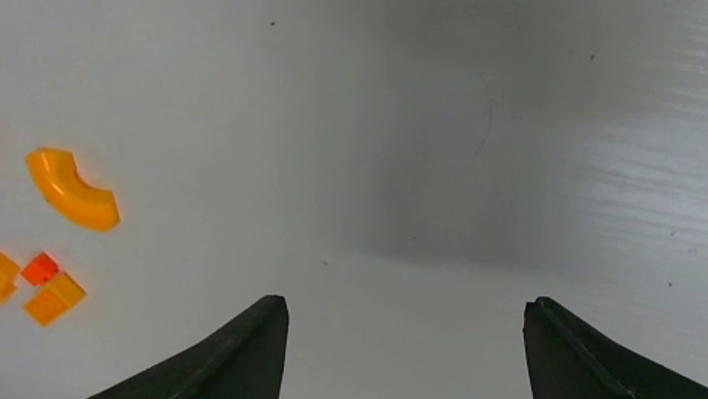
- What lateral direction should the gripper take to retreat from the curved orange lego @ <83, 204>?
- right
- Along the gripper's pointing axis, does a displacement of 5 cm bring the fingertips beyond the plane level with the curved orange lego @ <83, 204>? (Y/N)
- N
